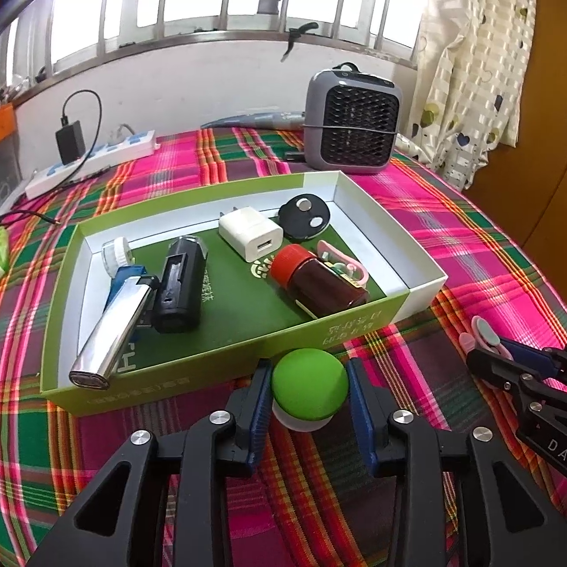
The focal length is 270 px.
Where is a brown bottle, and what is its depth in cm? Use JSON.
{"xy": [322, 292], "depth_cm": 14.1}
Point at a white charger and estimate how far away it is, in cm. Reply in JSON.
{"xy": [249, 233], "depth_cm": 17.6}
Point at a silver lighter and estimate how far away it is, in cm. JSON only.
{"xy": [96, 361], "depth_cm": 8.1}
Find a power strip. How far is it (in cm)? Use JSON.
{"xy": [138, 146], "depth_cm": 29.8}
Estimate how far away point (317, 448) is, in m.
0.116
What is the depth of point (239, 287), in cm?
17.1
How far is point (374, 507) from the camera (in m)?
0.097
